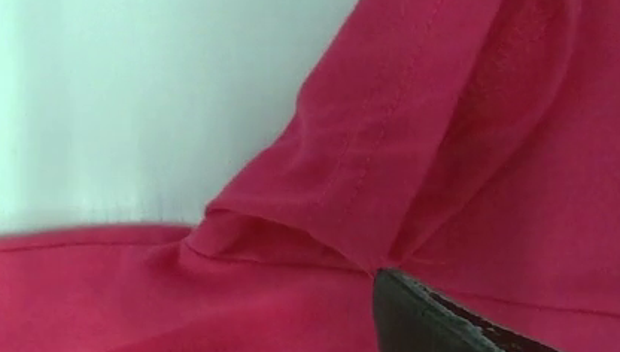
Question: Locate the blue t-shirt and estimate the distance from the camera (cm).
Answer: I don't see any blue t-shirt in this image.

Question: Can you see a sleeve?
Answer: Yes.

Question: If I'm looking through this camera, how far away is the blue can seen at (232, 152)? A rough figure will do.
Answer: I'd need a view that shows the blue can, and this one doesn't.

